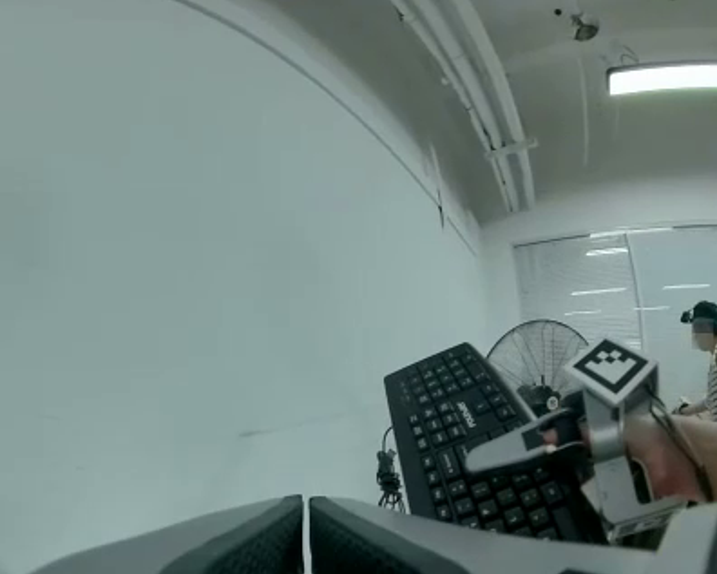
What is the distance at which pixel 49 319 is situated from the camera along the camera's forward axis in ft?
0.726

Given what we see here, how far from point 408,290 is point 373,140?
0.611 metres

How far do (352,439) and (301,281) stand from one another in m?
0.433

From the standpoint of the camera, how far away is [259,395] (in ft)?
1.518

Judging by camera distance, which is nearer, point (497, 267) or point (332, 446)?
point (332, 446)

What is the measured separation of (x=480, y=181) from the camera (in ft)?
8.865

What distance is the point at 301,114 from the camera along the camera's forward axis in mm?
756

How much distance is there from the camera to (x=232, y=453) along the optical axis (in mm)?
385

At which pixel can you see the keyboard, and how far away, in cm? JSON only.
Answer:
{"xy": [477, 437], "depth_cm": 25.5}

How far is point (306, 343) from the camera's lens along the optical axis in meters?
0.591

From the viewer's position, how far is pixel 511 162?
1980mm

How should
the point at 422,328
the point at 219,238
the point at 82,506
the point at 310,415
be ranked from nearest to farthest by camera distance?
the point at 82,506
the point at 219,238
the point at 310,415
the point at 422,328

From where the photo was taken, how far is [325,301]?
668 mm

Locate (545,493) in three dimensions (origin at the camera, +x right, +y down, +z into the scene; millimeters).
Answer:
(179, 169, 183)

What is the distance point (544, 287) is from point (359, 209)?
6.804 ft

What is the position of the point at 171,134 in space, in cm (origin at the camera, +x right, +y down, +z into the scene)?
(-32.8, -30.6, 42.9)

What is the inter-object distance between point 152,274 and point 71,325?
0.475 ft

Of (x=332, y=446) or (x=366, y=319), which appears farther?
(x=366, y=319)
